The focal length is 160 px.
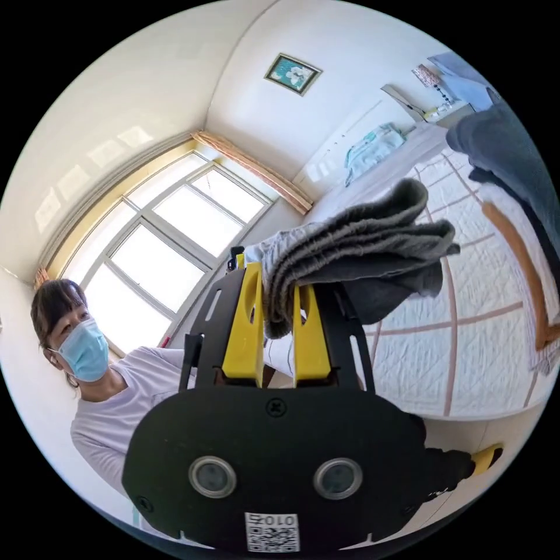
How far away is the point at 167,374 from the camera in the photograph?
1.135 feet

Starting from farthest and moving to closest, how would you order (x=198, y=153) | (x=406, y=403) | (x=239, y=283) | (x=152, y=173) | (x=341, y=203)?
(x=198, y=153) > (x=152, y=173) > (x=341, y=203) > (x=406, y=403) > (x=239, y=283)

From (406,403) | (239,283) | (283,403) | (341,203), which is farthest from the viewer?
(341,203)

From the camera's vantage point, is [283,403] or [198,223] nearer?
[283,403]

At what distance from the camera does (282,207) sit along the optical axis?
2303mm

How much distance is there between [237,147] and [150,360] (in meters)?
3.04

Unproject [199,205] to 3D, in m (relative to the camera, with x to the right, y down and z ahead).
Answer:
(-1.122, -1.141, 1.964)

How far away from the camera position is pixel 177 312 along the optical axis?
155.7 centimetres

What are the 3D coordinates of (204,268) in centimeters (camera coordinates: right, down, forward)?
(-88.6, -21.4, 179.3)

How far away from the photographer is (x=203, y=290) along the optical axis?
165.4 centimetres

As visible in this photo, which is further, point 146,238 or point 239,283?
point 146,238

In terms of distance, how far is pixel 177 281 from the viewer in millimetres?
1662

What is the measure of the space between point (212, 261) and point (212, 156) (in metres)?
1.97

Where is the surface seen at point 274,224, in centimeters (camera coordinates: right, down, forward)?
(-7.7, -85.2, 215.7)

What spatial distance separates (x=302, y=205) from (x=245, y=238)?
102.0 cm

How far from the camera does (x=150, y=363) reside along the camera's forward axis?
347mm

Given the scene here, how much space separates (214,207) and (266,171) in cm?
93.9

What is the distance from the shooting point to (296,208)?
91.55 inches

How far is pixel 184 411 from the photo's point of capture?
0.04m

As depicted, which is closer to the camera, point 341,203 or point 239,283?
point 239,283

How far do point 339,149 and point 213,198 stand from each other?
186.8cm

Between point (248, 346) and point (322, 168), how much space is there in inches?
100.77

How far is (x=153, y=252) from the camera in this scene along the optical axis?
157.3cm
